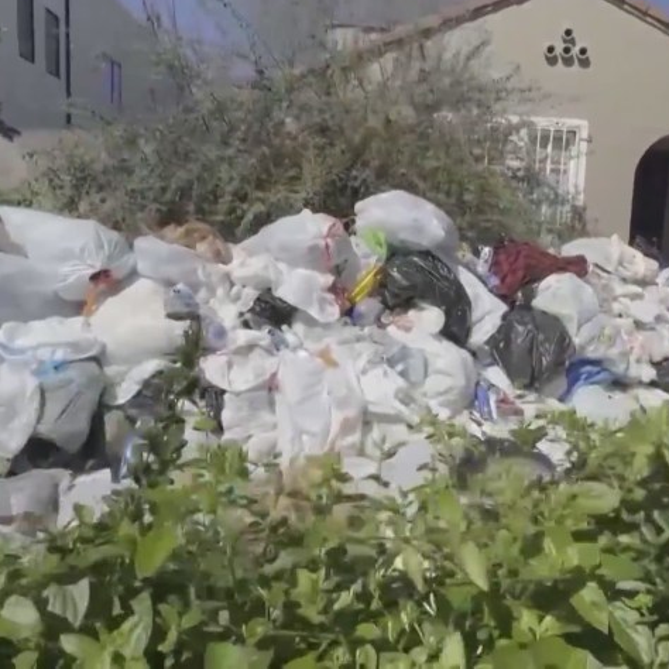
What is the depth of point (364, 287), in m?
4.012
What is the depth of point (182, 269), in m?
3.615
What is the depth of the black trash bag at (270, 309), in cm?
374.8
